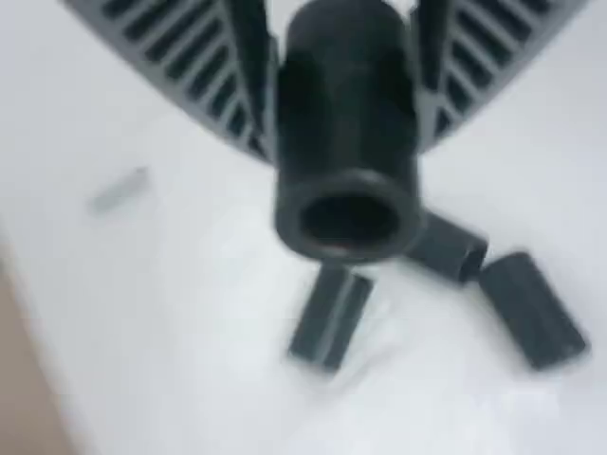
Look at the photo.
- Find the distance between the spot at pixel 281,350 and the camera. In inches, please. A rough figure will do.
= 12
